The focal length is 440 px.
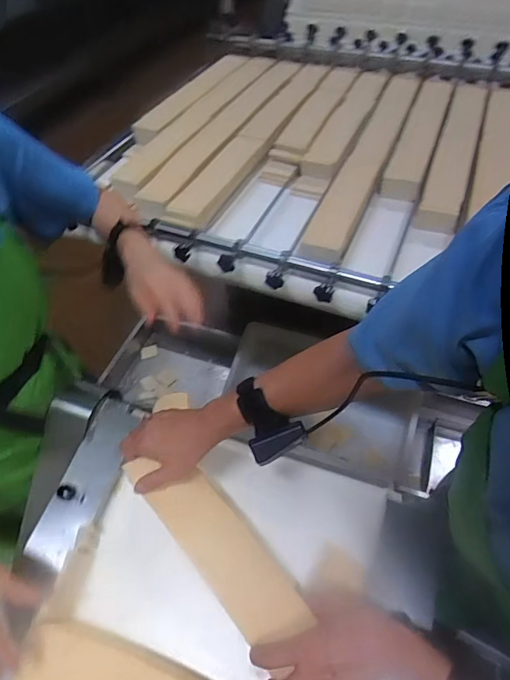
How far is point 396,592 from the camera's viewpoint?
0.563 metres

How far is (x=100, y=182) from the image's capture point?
104.1 cm

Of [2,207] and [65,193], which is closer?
[2,207]

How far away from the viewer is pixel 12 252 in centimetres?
56.5

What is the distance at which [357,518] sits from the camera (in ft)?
2.009

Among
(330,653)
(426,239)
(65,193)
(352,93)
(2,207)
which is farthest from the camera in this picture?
(352,93)

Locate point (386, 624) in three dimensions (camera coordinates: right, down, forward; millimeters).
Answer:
(135, 292, 455)

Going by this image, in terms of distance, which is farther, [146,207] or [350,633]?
[146,207]

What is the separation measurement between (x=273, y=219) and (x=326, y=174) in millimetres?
203

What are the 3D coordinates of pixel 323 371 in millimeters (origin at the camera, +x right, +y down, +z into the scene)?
(79, 37, 513)

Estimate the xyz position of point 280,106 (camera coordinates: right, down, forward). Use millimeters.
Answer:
(70, -642, 1218)

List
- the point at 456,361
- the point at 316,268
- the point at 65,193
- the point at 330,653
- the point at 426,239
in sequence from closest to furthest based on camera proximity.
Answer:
the point at 456,361, the point at 330,653, the point at 65,193, the point at 316,268, the point at 426,239

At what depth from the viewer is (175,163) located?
1060 millimetres

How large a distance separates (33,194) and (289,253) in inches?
17.13

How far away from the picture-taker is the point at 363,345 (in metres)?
0.490

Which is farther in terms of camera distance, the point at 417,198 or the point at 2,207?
the point at 417,198

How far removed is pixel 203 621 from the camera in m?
0.573

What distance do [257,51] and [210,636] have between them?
1.561 m

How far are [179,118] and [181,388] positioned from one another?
3.334 ft

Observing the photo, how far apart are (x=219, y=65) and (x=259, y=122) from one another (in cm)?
37.4

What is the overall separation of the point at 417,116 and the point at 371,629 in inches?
45.90

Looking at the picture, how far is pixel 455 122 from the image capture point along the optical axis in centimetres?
109.8

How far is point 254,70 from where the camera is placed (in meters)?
1.376
